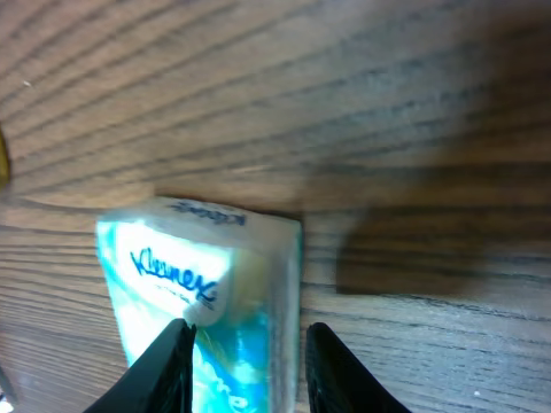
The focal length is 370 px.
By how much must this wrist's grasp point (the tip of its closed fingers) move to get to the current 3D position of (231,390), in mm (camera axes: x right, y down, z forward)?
(-7, 13, 1)

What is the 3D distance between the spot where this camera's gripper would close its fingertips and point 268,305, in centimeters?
1.2

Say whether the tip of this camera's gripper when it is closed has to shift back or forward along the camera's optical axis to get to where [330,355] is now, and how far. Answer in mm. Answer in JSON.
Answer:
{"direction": "back", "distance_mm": 21}

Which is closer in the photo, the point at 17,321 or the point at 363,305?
the point at 363,305

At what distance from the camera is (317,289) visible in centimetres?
10.9

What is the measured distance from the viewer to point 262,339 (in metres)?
0.092

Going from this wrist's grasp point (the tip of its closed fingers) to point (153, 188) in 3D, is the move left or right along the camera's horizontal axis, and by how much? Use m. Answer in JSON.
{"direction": "left", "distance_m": 0.036}

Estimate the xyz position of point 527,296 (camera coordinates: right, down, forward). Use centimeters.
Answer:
(5.7, 2.0, 8.6)

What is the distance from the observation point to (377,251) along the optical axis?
9.7 centimetres

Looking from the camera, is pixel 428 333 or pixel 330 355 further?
pixel 428 333

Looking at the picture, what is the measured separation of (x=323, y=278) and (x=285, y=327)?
0.017m

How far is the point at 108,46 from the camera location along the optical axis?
106 mm

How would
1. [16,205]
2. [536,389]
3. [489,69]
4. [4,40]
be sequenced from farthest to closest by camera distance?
1. [16,205]
2. [4,40]
3. [536,389]
4. [489,69]

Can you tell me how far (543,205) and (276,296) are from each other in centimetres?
6.1

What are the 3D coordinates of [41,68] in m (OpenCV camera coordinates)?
(-0.078, -0.046, 0.120)

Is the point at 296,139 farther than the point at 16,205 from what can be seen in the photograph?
No

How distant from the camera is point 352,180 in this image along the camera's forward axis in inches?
3.63

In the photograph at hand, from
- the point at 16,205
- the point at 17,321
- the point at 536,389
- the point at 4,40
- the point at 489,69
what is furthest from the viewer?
the point at 17,321

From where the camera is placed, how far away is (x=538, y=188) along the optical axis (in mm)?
77

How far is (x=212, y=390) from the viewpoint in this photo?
0.326 ft

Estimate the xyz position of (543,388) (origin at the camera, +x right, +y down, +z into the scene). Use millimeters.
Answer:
(65, 44, 93)

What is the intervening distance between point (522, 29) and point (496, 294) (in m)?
0.057

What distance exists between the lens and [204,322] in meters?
0.092

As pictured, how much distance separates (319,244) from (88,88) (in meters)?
0.087

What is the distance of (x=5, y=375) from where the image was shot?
0.777 feet

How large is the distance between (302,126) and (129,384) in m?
0.066
